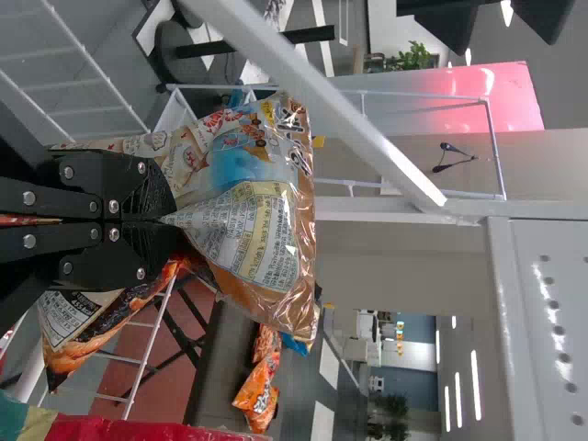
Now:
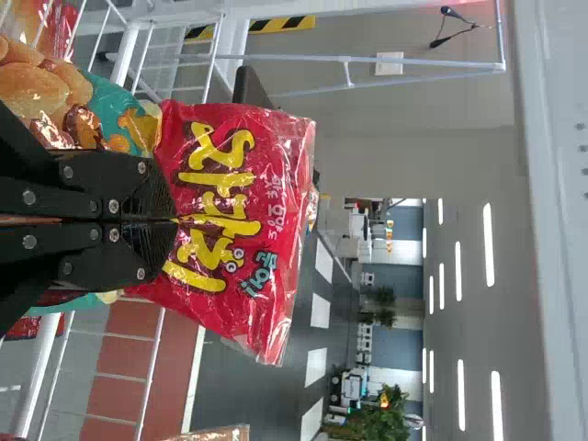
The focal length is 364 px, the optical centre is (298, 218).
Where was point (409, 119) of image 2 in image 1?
[413, 241]
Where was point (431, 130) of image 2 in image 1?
[435, 252]
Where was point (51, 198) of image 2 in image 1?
on the gripper
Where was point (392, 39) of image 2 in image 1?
hidden
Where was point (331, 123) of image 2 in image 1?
[335, 240]
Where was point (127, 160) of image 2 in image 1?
on the gripper
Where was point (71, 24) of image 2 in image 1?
hidden
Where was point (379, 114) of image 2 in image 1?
[383, 234]
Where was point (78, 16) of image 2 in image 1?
hidden
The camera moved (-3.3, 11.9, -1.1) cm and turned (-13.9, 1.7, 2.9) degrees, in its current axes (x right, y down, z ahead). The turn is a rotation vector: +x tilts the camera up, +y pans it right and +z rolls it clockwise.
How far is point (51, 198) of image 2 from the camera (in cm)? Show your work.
Same point in image 1: it moves with the camera, so can't triangulate
Depth ~ 10.2 cm
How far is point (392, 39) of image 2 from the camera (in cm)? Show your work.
Same point in image 1: hidden, so can't triangulate
Depth ~ 163.9 cm
